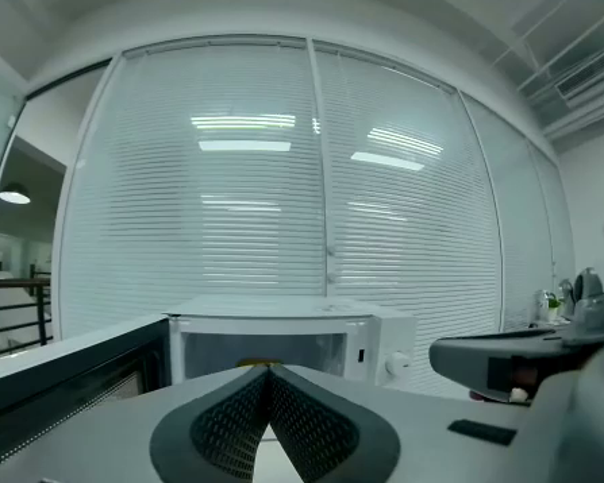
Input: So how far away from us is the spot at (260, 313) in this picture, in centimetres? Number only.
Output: 32.1
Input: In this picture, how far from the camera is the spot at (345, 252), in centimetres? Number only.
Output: 74.7
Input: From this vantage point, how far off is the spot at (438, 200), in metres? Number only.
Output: 0.906
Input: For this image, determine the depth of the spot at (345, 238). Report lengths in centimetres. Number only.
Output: 75.8
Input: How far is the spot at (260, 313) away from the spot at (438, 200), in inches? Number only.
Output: 38.6
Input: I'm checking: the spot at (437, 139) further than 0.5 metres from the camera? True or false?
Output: true
